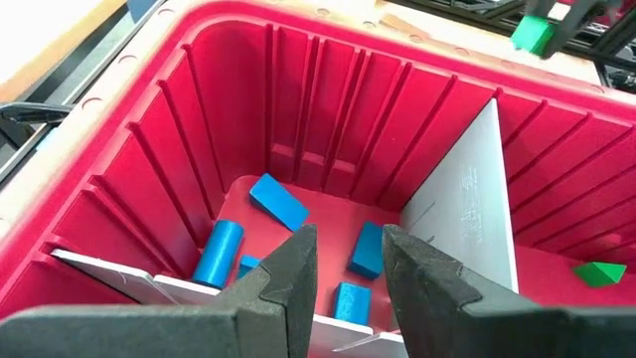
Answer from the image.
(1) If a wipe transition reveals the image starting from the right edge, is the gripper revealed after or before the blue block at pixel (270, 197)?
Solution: before
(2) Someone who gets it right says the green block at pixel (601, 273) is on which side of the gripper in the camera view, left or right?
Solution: right
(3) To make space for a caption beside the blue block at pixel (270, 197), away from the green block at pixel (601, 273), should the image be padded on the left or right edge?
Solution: left
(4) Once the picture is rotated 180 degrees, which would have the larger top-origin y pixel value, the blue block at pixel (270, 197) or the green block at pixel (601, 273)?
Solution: the blue block
